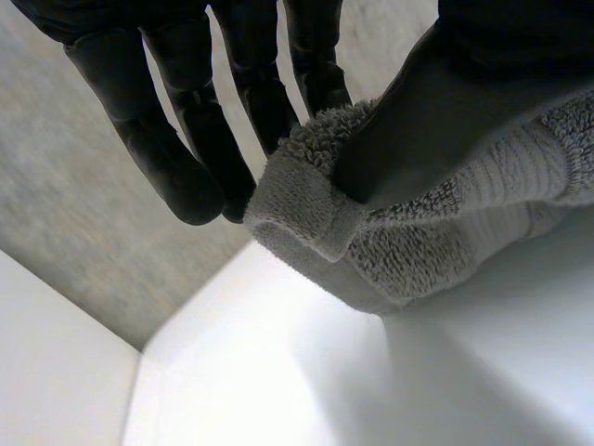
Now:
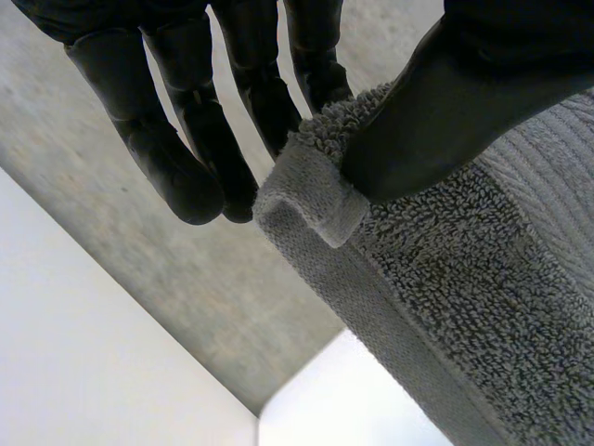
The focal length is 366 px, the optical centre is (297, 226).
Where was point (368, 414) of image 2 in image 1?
[240, 333]
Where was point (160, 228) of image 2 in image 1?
[0, 141]
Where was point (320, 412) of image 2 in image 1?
[198, 337]
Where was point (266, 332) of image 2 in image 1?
[148, 262]
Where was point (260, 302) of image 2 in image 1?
[138, 230]
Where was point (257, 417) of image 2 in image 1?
[140, 352]
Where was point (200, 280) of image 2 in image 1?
[62, 205]
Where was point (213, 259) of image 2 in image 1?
[76, 181]
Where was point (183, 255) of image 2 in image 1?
[37, 177]
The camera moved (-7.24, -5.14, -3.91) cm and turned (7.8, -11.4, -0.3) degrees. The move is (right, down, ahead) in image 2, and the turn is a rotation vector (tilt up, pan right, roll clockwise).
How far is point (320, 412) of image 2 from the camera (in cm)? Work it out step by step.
Match in image 1: (198, 337)
Lens distortion: small
Without the rotation = (198, 337) rotated by (-7.8, 11.4, 0.3) degrees = (269, 389)
Shift in x = 269 - 320 = -51 px
Pixels from centre = 269 - 297 = -28 px
Depth = (focal length * move right - pixels from centre * move ahead) / shift = (366 * (-7.24) - (-28) * (-3.91)) / (-51) = (-2649.84 - 109.48) / (-51) = -2759.32 / (-51) = 54.1 cm
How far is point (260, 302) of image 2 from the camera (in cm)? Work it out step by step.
Match in image 1: (138, 230)
Lens distortion: small
Without the rotation = (138, 230) rotated by (-7.8, 11.4, 0.3) degrees = (217, 278)
Shift in x = 217 - 260 = -43 px
Pixels from centre = 217 - 297 = -80 px
Depth = (focal length * move right - pixels from centre * move ahead) / shift = (366 * (-7.24) - (-80) * (-3.91)) / (-43) = (-2649.84 - 312.8) / (-43) = -2962.64 / (-43) = 68.9 cm
